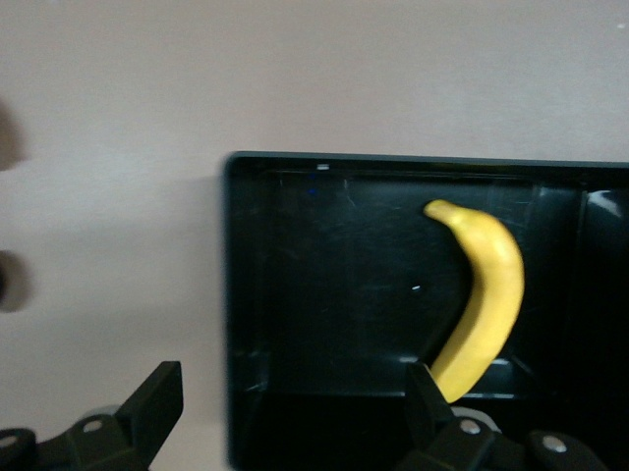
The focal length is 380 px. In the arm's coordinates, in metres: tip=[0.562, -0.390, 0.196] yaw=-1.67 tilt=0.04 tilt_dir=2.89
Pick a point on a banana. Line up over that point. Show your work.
Banana: pixel (475, 343)
Going straight down, the gripper lands at: (308, 277)
Offset right in the picture ≈ 0.146 m
Offset up in the picture ≈ -0.054 m
Picture right, in the arm's axes = (cos(yaw), sin(yaw)) = (cos(-1.67), sin(-1.67)) = (-0.099, -0.995)
Picture up, in the arm's axes = (-sin(yaw), cos(yaw)) = (0.995, -0.099)
Move = offset right × picture right + offset up × picture up = 0.146 × (-0.099, -0.995) + (-0.054) × (0.995, -0.099) = (-0.068, -0.140) m
Goal = tip + move = (0.562, -0.390) + (-0.068, -0.140) = (0.494, -0.530) m
Length of the move = √((-0.068)² + (-0.140)²) = 0.156 m
Lined up already (within 0.02 m)? 0.156 ≥ 0.02, so no
